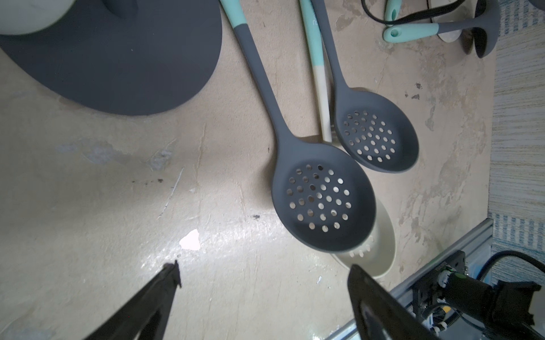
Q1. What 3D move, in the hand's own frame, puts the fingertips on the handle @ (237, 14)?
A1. Measured from the fingertips in the tool frame, the handle @ (237, 14) lies 2.1 centimeters left, 12.0 centimeters up and 12.9 centimeters forward.

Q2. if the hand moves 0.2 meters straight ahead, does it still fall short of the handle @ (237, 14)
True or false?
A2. false

